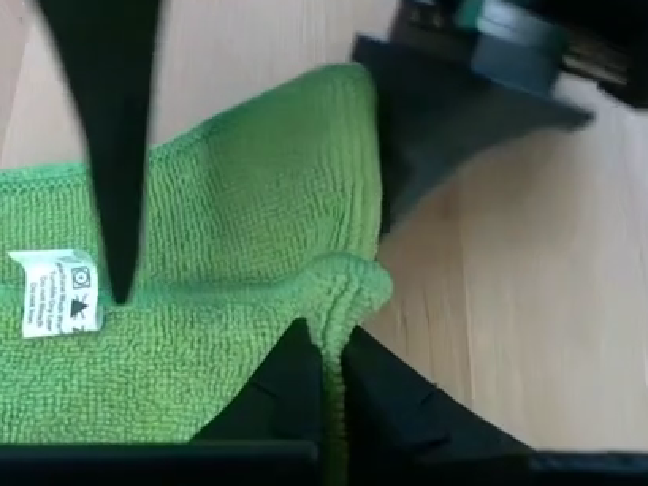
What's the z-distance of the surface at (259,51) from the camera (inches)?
6.7
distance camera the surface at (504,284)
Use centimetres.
14.5
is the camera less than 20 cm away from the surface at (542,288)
yes
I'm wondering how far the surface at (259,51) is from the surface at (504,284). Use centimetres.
10.6
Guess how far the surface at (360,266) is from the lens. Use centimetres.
11.3
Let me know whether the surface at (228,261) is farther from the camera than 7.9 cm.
yes
